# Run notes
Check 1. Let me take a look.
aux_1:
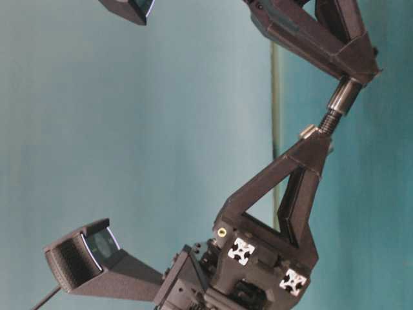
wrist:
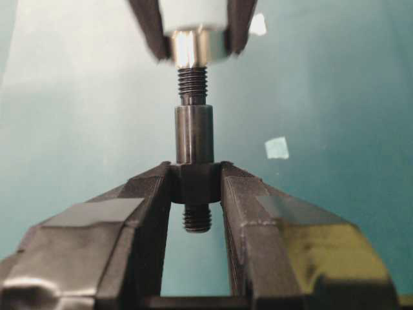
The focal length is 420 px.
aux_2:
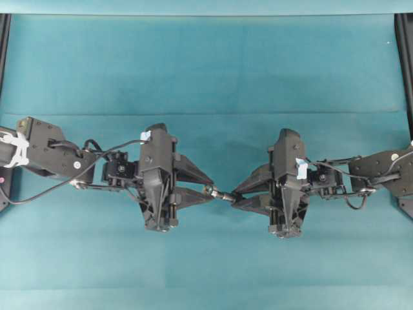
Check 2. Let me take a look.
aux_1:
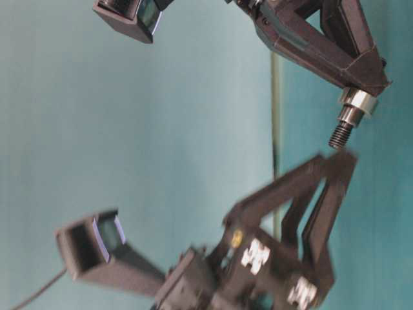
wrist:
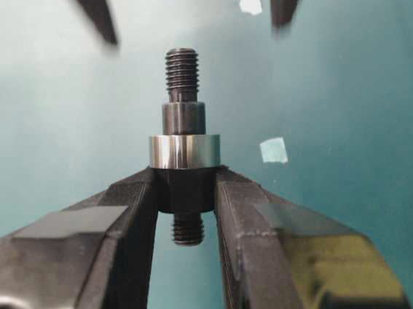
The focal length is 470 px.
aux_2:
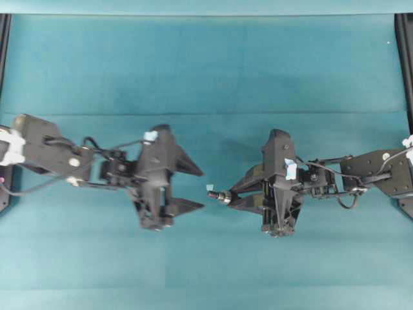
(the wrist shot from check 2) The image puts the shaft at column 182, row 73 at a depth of 15cm.
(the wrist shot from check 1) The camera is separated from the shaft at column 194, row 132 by 15cm.
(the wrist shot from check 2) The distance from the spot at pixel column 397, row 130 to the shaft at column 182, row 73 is 13cm.
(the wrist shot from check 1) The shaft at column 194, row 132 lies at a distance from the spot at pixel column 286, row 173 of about 10cm.
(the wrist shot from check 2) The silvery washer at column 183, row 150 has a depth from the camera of 14cm.
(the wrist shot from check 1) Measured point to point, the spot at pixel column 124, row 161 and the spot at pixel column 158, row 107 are 4cm apart.
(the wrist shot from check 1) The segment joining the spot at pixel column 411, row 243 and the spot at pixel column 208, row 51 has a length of 14cm.
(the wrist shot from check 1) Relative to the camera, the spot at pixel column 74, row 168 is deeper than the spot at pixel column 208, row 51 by 12cm.
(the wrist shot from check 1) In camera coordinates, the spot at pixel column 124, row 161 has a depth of 26cm.
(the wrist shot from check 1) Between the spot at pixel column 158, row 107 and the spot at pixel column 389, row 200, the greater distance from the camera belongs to the spot at pixel column 158, row 107.
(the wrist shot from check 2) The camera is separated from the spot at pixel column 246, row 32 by 26cm.
